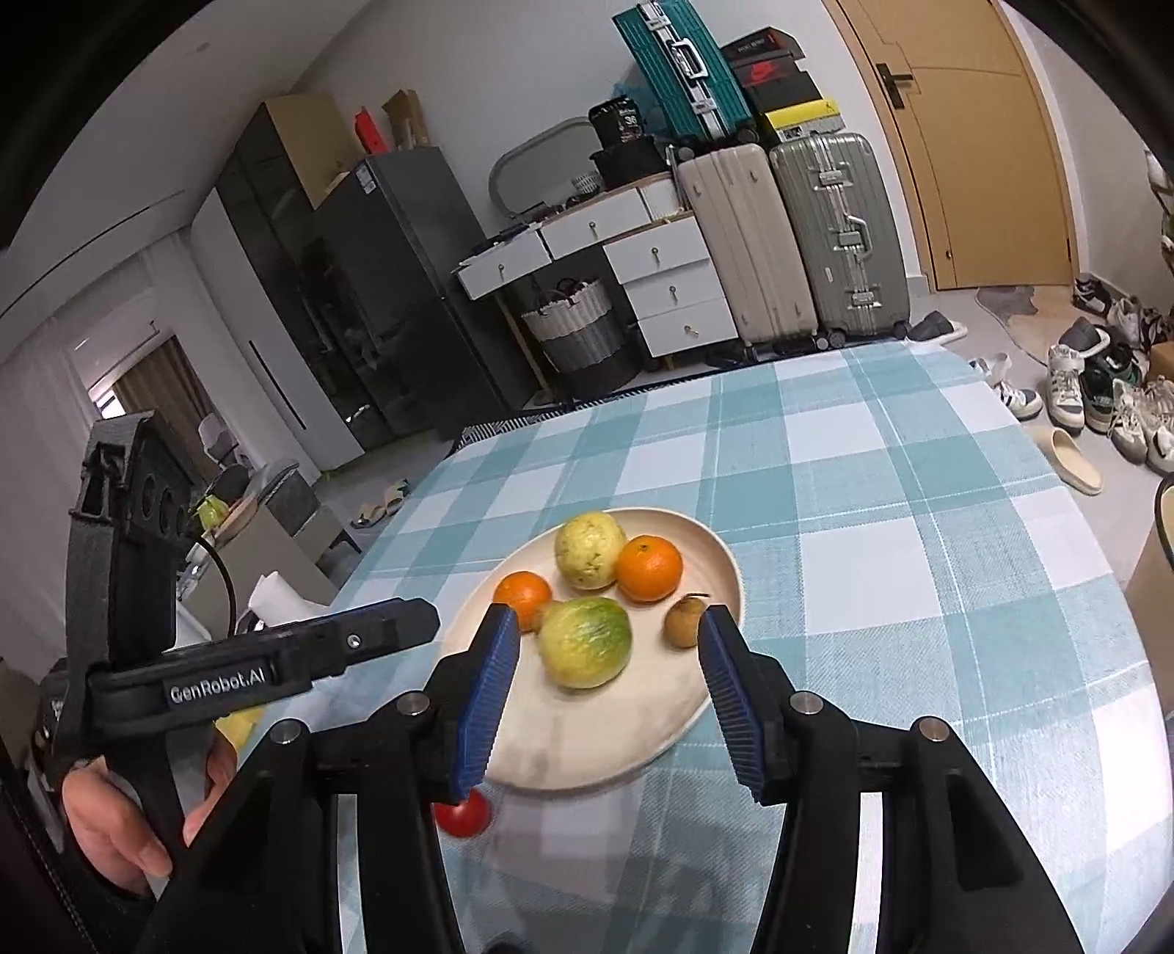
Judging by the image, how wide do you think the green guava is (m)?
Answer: 0.052 meters
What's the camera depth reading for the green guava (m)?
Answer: 0.230 meters
